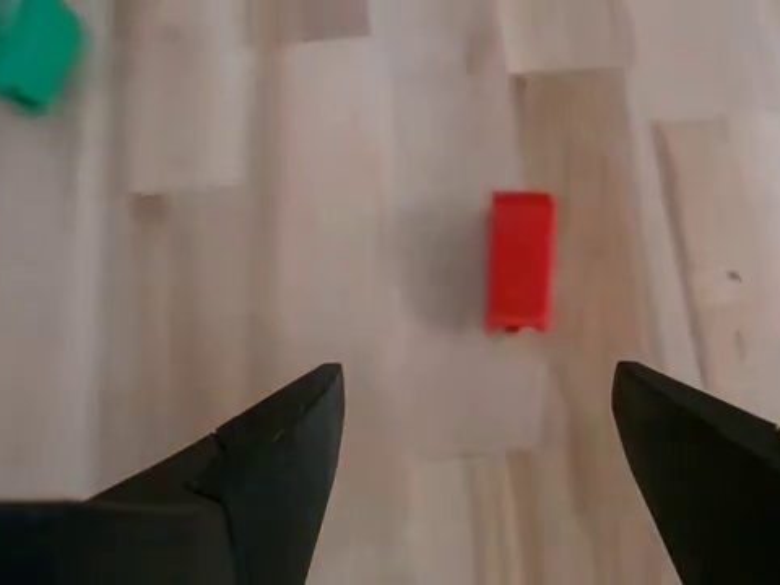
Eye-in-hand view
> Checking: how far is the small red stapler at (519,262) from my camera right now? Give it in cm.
14.3 centimeters
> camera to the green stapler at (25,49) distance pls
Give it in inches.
6.3 inches
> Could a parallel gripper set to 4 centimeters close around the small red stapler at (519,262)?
Yes
